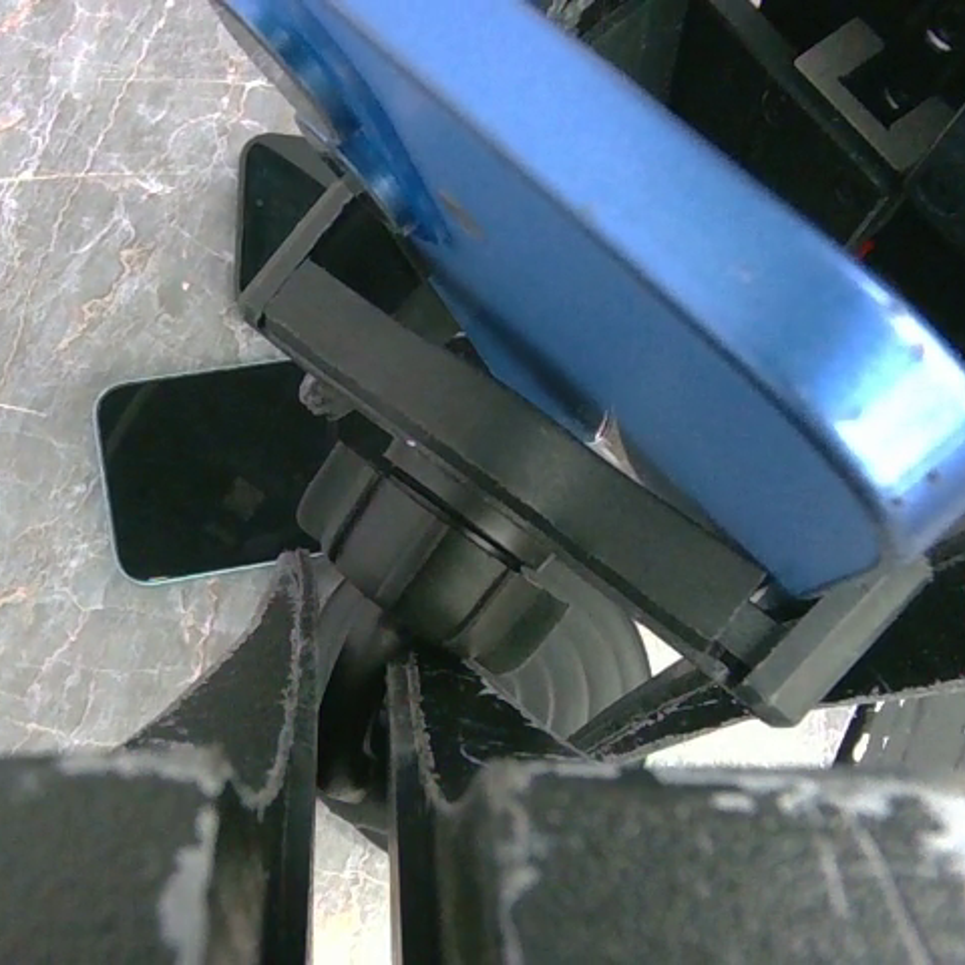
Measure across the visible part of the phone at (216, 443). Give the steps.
Physical size: about 6.9 cm
Edge pixels: (207, 373), (235, 570)
Size in pixels = sqrt((235 - 207)^2 + (570 - 373)^2) = 199 px
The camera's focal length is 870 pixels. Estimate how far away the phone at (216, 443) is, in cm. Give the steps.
Distance = focal length * physical size / size in pixels = 870 * 6.9 / 199 = 30.2 cm
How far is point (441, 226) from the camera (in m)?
0.09
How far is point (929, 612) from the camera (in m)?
0.10
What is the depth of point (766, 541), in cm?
8.9
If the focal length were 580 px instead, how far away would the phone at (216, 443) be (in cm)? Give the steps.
Distance = focal length * physical size / size in pixels = 580 * 6.9 / 199 = 20.1 cm
